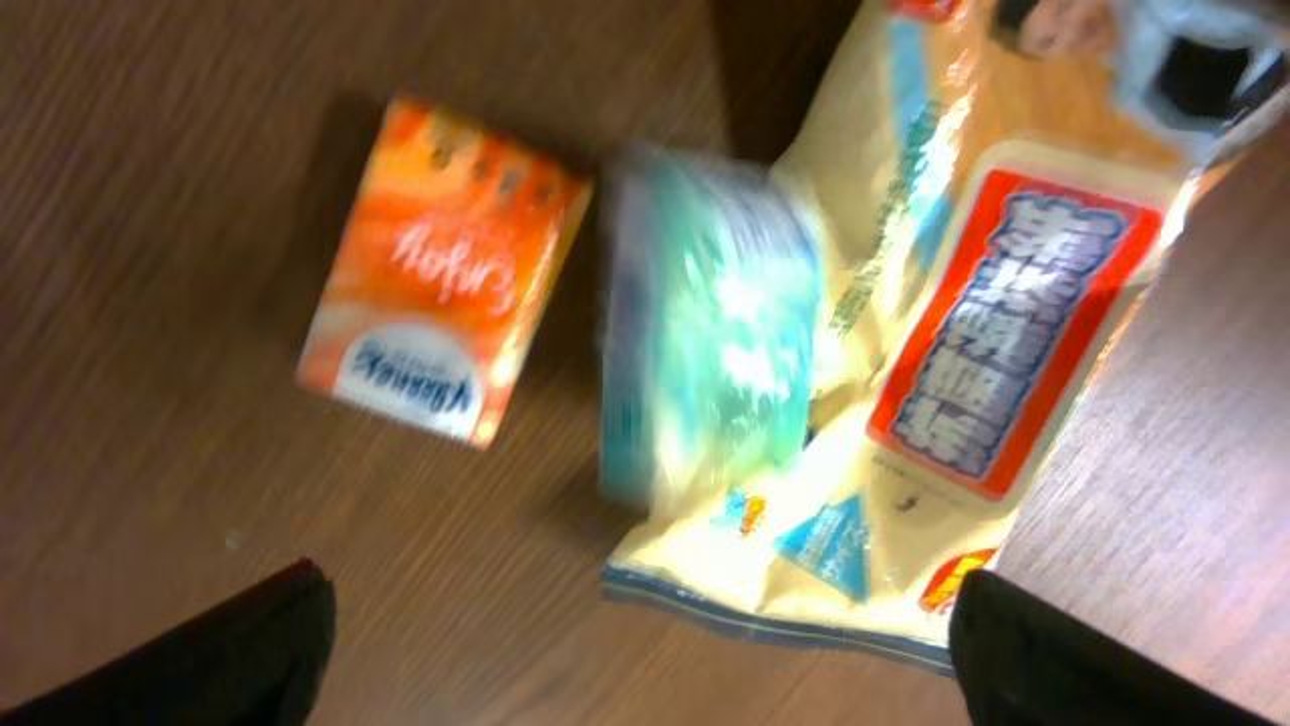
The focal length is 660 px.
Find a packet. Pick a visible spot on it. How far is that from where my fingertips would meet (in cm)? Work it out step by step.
Where the fingertips would meet: at (637, 601), depth ≈ 9.5 cm
Packet: at (468, 208), depth ≈ 16.3 cm
Ahead = object depth − fingertip depth = 16.3 − 9.5 = 6.8 cm
Right of the fingertips ≈ -4.2 cm
Down from the fingertips ≈ -7.3 cm
Total distance = √(ahead² + right² + down²) = √(6.8² + (-4.2)² + (-7.3)²) = 10.8 cm
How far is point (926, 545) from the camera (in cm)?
19.6
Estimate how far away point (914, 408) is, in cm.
20.4
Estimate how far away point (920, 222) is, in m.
0.189
